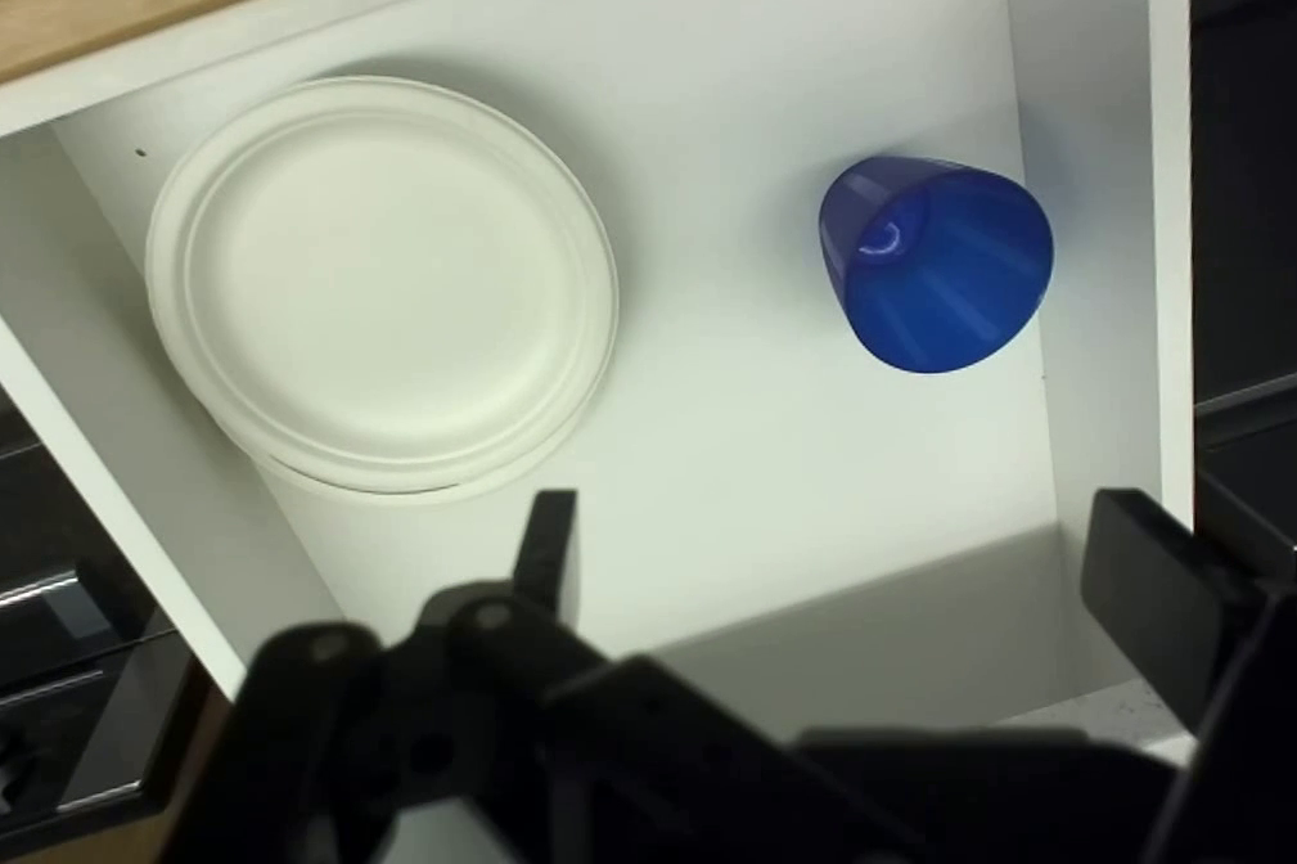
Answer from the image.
The breadth of the round white plate at pixel (383, 264) is about 179 millimetres.
The width across the blue cup at pixel (937, 244) works out to 78 millimetres.
The blue cup at pixel (937, 244) sits 334 millimetres from the camera.
